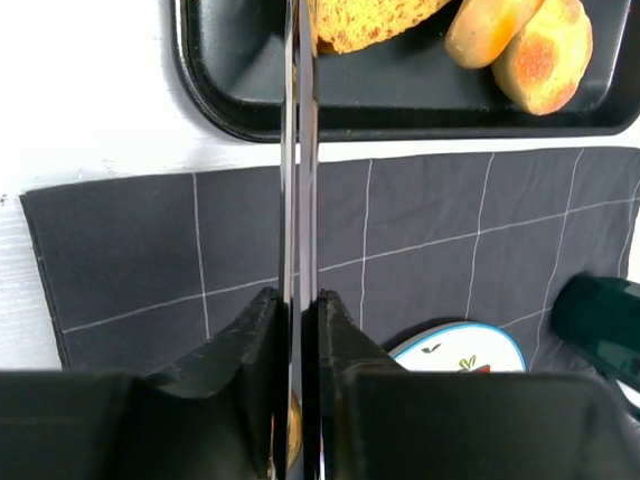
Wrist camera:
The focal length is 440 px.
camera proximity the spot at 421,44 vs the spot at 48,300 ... spot at 48,300
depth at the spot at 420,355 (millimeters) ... 308
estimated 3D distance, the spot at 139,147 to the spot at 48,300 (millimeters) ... 78
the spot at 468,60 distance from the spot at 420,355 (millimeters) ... 192
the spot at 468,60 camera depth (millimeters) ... 214
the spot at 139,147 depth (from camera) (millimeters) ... 190
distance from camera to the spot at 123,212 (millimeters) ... 193
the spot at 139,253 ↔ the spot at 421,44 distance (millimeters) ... 185
